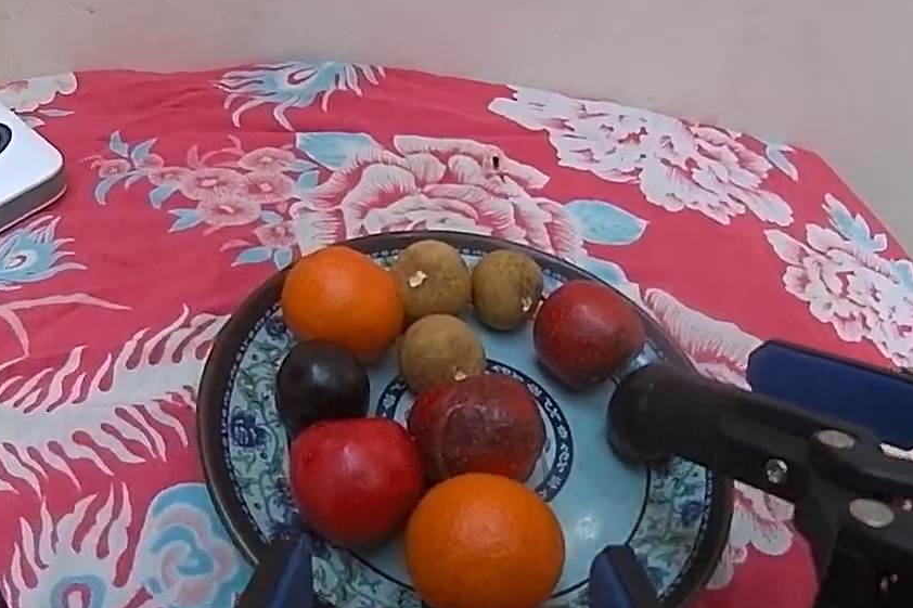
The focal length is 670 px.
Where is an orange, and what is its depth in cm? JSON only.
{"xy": [483, 539], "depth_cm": 13.1}
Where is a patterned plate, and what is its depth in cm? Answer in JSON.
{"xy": [676, 509], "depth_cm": 17.7}
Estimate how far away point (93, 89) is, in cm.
27.0
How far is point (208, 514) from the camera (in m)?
0.16
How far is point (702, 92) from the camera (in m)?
0.36
